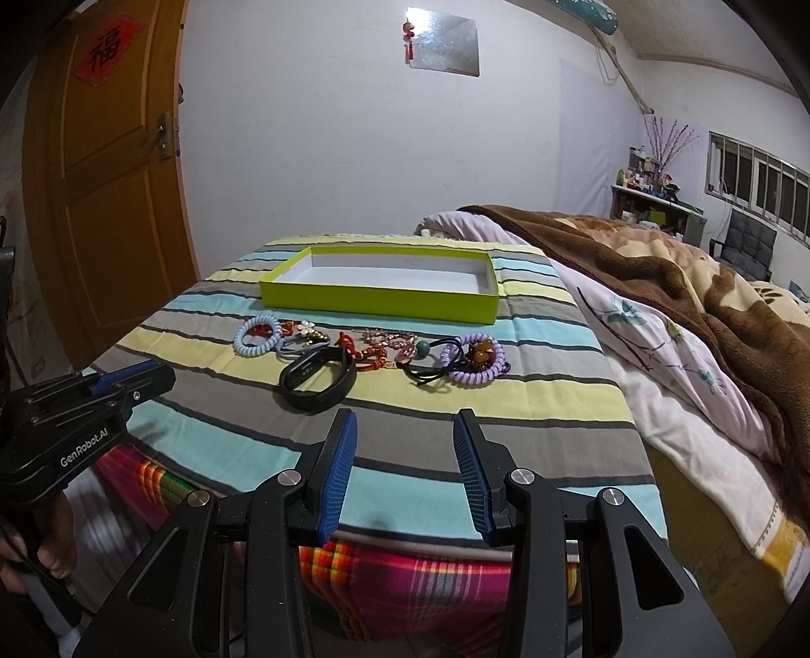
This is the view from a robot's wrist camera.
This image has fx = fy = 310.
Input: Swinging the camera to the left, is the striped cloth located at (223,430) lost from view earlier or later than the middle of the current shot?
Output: Later.
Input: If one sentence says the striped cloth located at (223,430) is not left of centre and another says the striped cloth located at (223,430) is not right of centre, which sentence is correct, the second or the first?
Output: The second.
